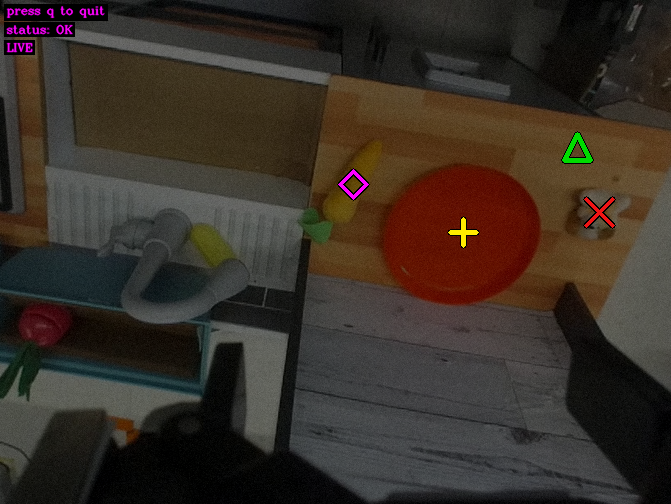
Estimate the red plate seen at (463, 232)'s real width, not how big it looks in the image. 7.1 inches
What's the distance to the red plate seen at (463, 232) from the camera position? 28.2 inches
